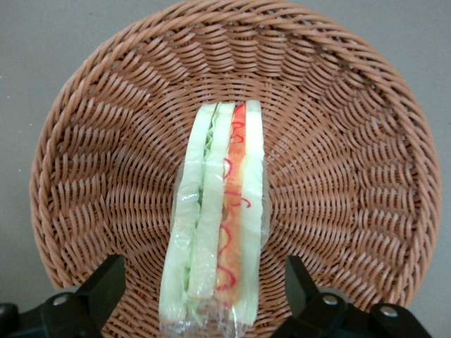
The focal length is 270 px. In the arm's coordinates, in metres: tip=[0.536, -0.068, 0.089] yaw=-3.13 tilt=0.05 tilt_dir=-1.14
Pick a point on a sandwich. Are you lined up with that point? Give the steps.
Sandwich: pixel (215, 226)
Going straight down, the gripper lands at: (207, 260)
Offset right in the picture ≈ 0.006 m
Offset up in the picture ≈ 0.027 m
Picture right, in the arm's axes = (cos(yaw), sin(yaw)) = (cos(-3.13), sin(-3.13)) = (-1.000, -0.012)
Picture up, in the arm's axes = (-sin(yaw), cos(yaw)) = (0.012, -1.000)
Move = offset right × picture right + offset up × picture up = 0.006 × (-1.000, -0.012) + 0.027 × (0.012, -1.000) = (-0.006, -0.027) m
Goal = tip + move = (0.536, -0.068) + (-0.006, -0.027) = (0.530, -0.095) m
Length of the move = √((-0.006)² + (-0.027)²) = 0.028 m
Lined up (within 0.02 m)? 0.028 ≥ 0.02, so no
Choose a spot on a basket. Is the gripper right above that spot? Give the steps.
Basket: pixel (352, 162)
Going straight down, the gripper lands at: (207, 260)
Offset right in the picture ≈ 0.117 m
Offset up in the picture ≈ 0.052 m
Picture right, in the arm's axes = (cos(yaw), sin(yaw)) = (cos(-3.13), sin(-3.13)) = (-1.000, -0.012)
Picture up, in the arm's axes = (-sin(yaw), cos(yaw)) = (0.012, -1.000)
Move = offset right × picture right + offset up × picture up = 0.117 × (-1.000, -0.012) + 0.052 × (0.012, -1.000) = (-0.116, -0.053) m
Goal = tip + move = (0.536, -0.068) + (-0.116, -0.053) = (0.420, -0.121) m
Length of the move = √((-0.116)² + (-0.053)²) = 0.128 m
Lined up (within 0.02 m)? 0.128 ≥ 0.02, so no
